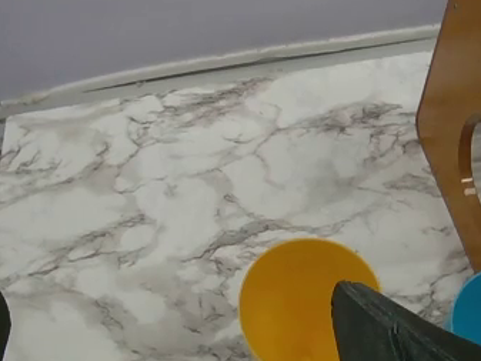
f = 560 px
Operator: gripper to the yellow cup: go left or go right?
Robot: right
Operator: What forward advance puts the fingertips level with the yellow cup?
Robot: 11.3 cm
